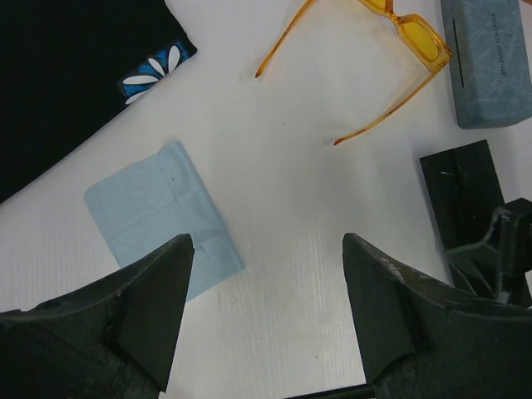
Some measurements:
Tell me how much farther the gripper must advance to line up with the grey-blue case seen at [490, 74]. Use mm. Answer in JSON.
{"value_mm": 224}
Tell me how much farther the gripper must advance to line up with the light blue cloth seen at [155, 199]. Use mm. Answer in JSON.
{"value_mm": 115}
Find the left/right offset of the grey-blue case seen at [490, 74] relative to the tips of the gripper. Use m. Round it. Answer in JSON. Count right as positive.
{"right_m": 0.23}
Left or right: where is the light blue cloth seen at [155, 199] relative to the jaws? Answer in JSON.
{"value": "left"}
